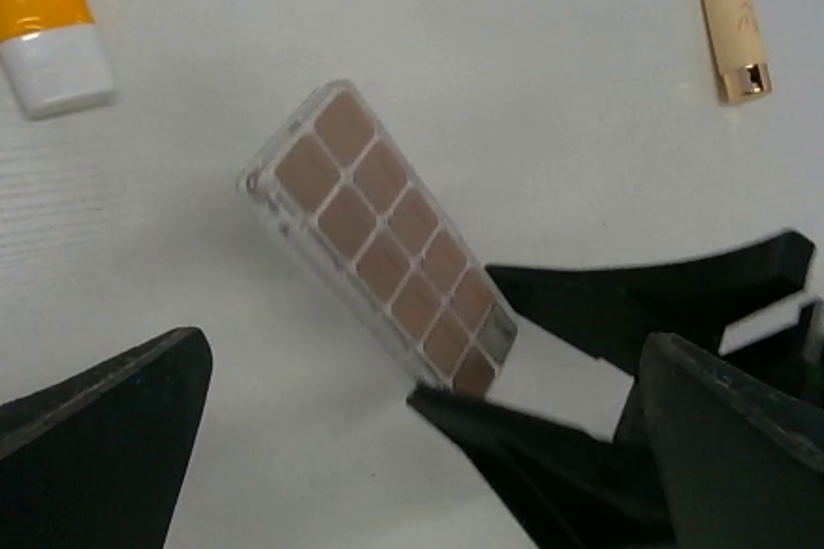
If someone who confuses left with right were asked to point at the object on the left here, which would they point at, the white cap near (x=57, y=72) or the palette? Answer in JSON. Answer: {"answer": "the palette"}
Which direction, left or right as seen in the image, should the palette be nudged to get it closer to the white cap near (x=57, y=72)? Answer in JSON. Answer: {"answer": "left"}
Cutting away the image from the top down, is the white cap near (x=57, y=72) gone before the palette? Answer in JSON. Answer: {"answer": "yes"}
